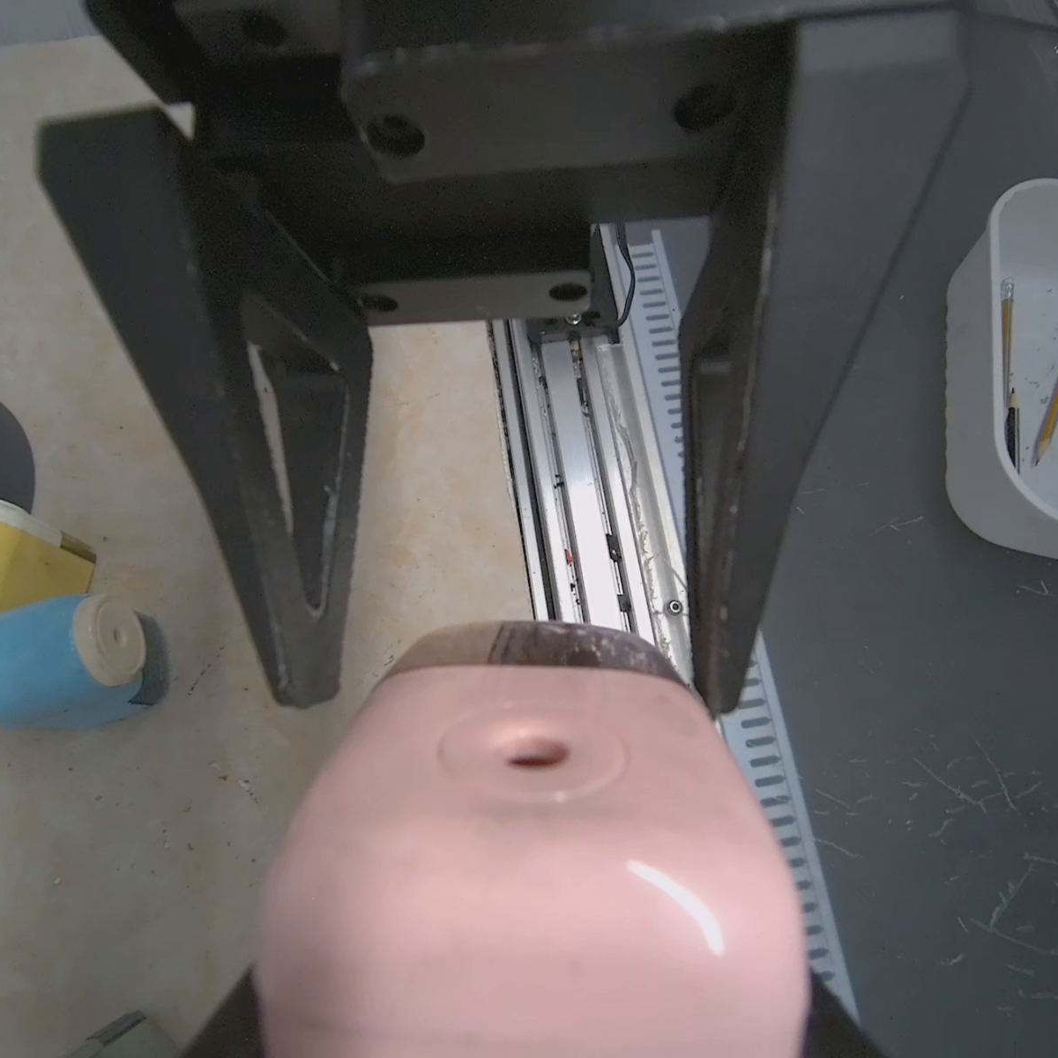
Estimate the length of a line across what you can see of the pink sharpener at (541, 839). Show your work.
Actual span ≈ 4.9 cm
Opposite edges: (285, 839), (775, 839)
Span in pixels = 775 - 285 = 490 px
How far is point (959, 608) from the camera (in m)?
0.369
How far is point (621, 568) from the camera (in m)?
0.366
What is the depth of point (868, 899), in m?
0.333
